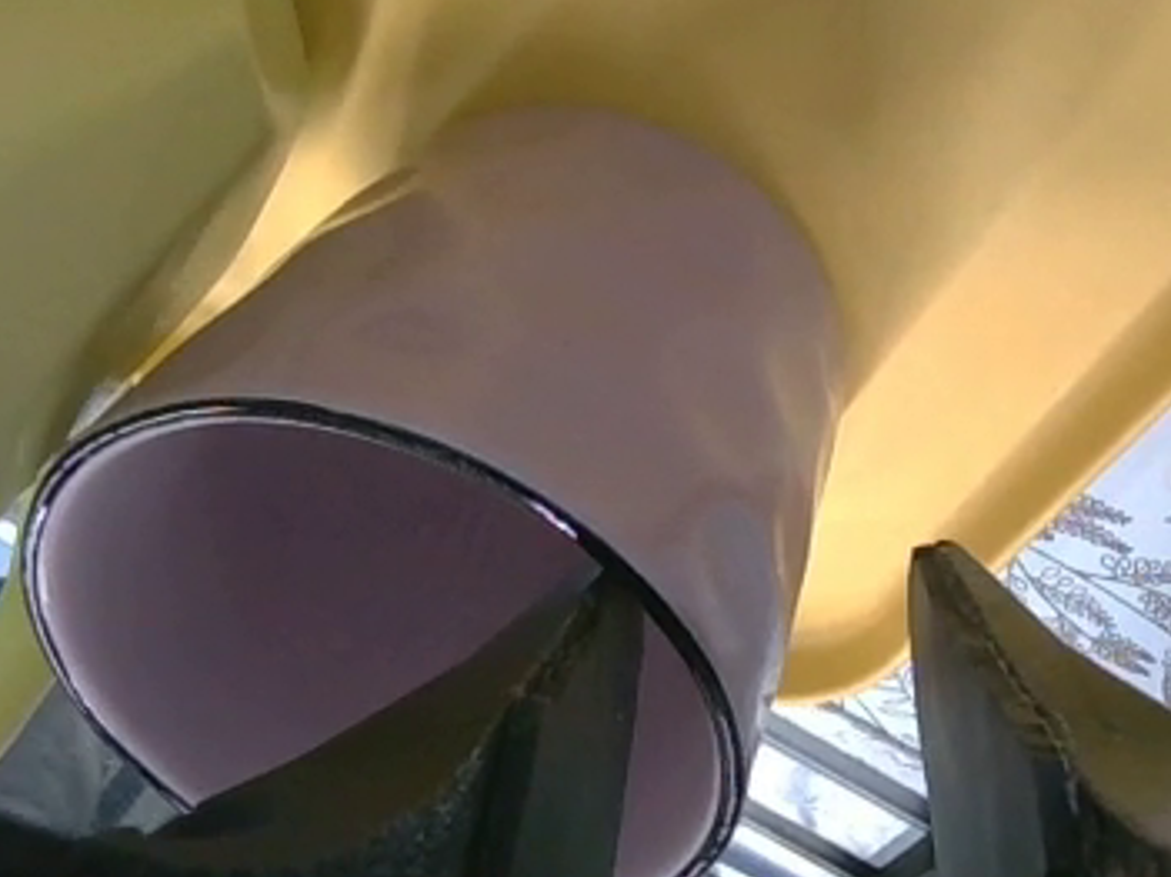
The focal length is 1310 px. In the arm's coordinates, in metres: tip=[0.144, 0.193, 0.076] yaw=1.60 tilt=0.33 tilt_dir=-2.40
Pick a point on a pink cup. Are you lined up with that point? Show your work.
Pink cup: at (552, 361)
Where the gripper would land: (776, 565)
Gap right in the picture ≈ -0.025 m
Gap up in the picture ≈ 0.023 m
Picture right, in the arm's axes = (cos(yaw), sin(yaw)) = (cos(1.60), sin(1.60)) = (-0.029, 1.000)
Picture up, in the arm's axes = (-sin(yaw), cos(yaw)) = (-1.000, -0.029)
Move = gap right · picture right + gap up · picture up = -0.025 · (-0.029, 1.000) + 0.023 · (-1.000, -0.029) = (-0.022, -0.026) m
Goal = tip + move = (0.144, 0.193) + (-0.022, -0.026) = (0.122, 0.167) m
Distance to move = √((-0.022)² + (-0.026)²) = 0.034 m
Lined up (within 0.02 m)? 0.034 ≥ 0.02, so no
